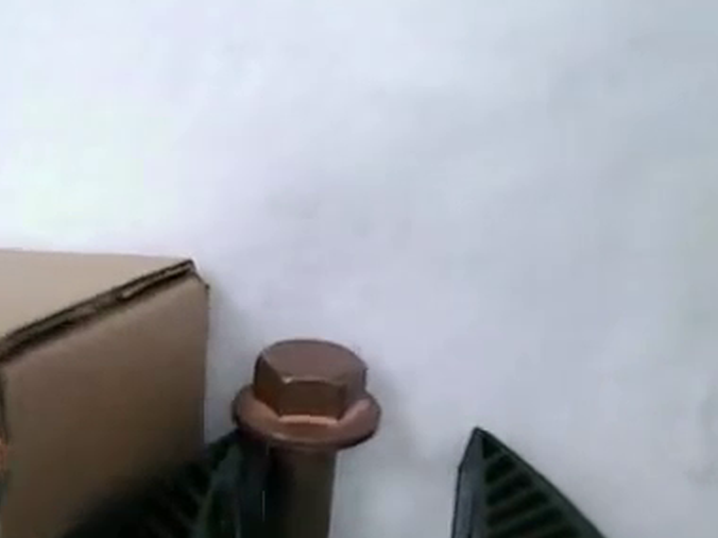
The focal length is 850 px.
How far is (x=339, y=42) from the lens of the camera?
0.447ft

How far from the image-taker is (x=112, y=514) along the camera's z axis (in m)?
0.11

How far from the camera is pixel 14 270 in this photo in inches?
5.24

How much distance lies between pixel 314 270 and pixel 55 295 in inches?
1.72

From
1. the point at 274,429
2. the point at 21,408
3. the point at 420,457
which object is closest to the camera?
the point at 21,408

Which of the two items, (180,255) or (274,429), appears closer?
(274,429)

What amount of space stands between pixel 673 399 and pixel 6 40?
124mm

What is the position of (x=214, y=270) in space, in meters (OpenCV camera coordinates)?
(-0.025, 0.000, 0.146)

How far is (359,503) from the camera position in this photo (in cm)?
14.6

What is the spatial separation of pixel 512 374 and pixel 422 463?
0.071 ft

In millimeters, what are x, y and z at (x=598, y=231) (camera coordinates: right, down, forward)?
(36, -6, 133)

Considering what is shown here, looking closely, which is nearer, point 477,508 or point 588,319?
point 477,508

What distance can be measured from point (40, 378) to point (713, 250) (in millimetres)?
97

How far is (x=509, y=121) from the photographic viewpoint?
0.13m

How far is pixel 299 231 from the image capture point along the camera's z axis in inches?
5.58

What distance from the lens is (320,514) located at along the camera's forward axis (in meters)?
0.13

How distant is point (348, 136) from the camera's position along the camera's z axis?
13.8cm

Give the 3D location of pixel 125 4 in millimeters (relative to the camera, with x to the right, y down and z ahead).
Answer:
(-38, -43, 141)

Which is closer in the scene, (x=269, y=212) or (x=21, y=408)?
(x=21, y=408)

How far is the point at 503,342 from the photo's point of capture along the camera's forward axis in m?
0.14

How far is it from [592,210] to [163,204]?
7.0 centimetres

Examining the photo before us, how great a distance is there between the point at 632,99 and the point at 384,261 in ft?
0.14

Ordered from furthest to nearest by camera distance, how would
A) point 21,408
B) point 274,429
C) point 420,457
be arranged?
point 420,457
point 274,429
point 21,408
